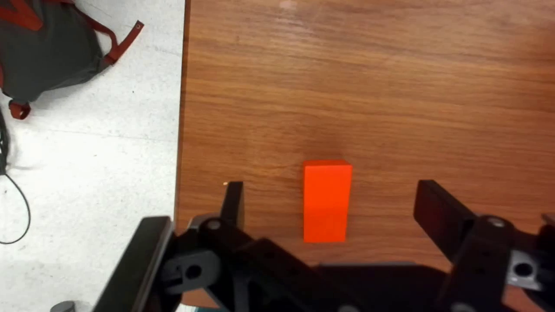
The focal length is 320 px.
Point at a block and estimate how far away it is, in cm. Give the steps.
Position in the image: (326, 173)
Endpoints: (303, 201), (348, 201)
Apparent size = 348 - 303 = 45 px
Physical size: about 3.0 cm
Depth = focal length * physical size / apparent size = 320 * 3.0 / 45 = 21.3 cm
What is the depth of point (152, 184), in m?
1.011
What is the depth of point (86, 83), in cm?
96.2
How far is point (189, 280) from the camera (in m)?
0.114
